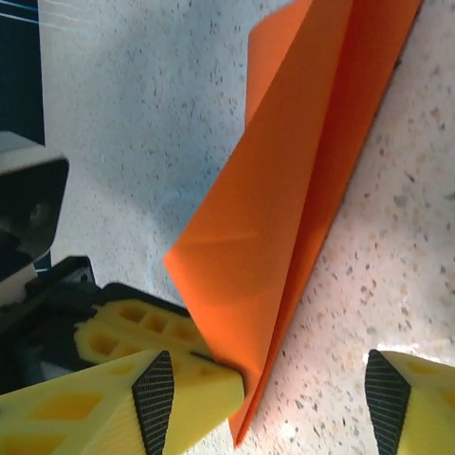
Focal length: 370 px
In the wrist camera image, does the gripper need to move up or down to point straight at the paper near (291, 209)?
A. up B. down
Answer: A
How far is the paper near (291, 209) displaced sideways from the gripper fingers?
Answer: Right by 0.7 centimetres
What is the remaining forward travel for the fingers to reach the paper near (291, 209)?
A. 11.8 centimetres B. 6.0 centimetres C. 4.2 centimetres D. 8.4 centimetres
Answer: C
